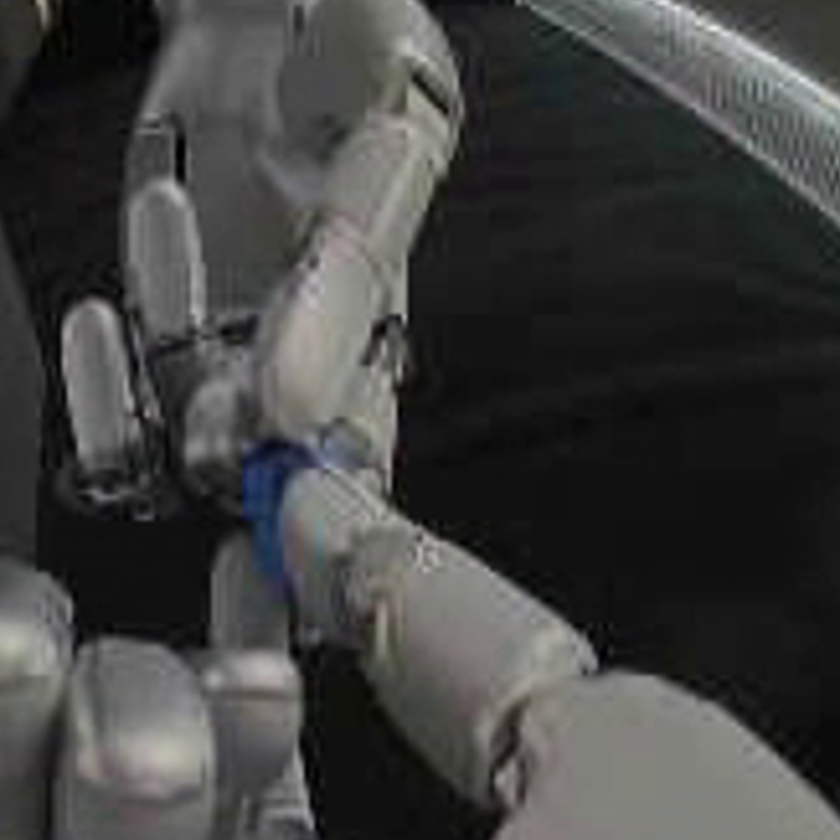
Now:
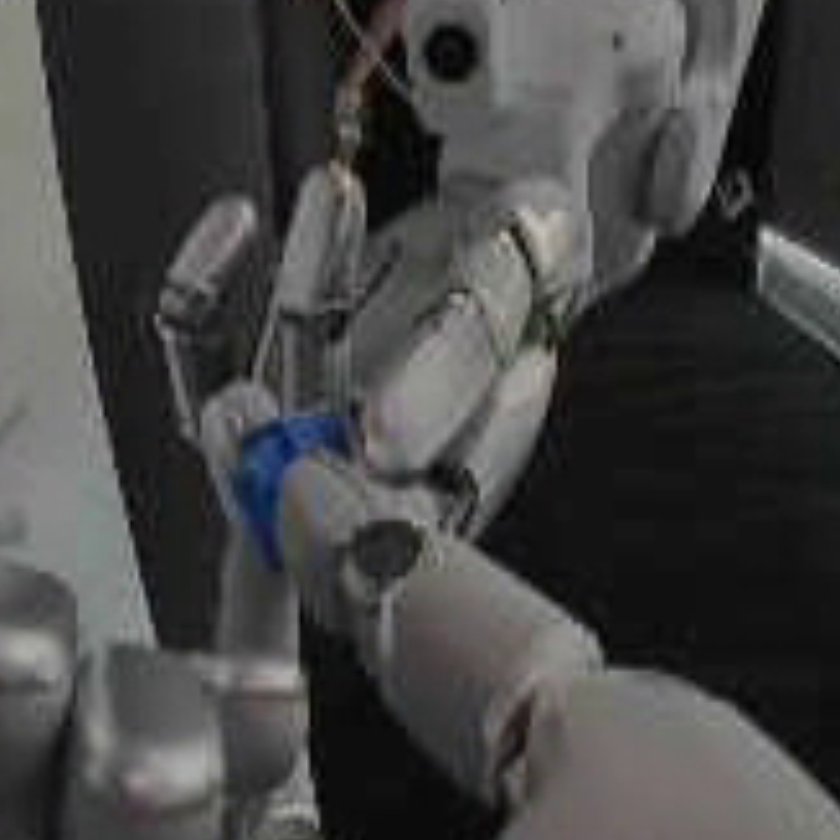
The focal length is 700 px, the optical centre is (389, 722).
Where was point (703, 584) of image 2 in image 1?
[493, 311]
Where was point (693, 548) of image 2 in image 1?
[478, 277]
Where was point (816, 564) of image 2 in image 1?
[608, 265]
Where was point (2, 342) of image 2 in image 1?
out of view
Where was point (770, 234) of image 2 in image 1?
out of view
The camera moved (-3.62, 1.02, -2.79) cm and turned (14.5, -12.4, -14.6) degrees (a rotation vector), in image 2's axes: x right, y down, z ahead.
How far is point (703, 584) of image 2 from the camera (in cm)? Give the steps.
Same point in image 1: (493, 311)
Lens distortion: too large to triangulate
Depth by eye ≈ 118.5 cm
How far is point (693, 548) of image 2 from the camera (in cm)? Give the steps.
Same point in image 1: (478, 277)
Lens distortion: too large to triangulate
Depth by eye ≈ 125.3 cm
